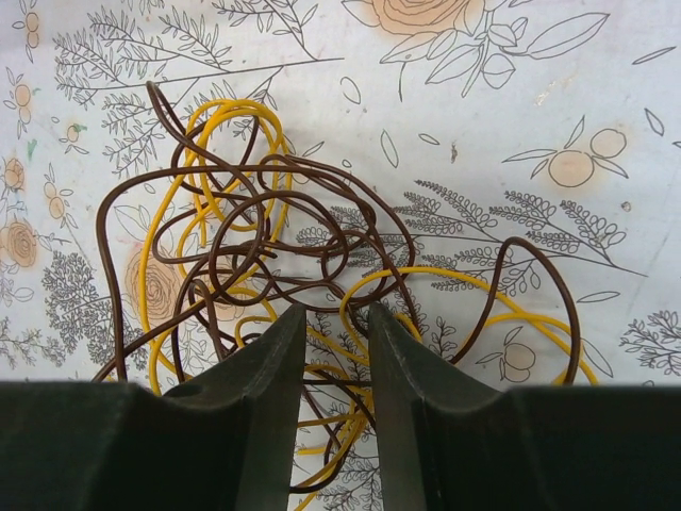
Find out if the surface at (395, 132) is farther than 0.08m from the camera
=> yes
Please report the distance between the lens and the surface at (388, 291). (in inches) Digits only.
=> 5.8
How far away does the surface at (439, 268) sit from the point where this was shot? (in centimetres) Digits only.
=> 13.9
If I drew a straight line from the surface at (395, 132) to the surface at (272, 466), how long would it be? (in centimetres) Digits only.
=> 10.6
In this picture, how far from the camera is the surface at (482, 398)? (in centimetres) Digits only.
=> 7.0
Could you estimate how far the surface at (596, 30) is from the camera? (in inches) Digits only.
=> 4.4
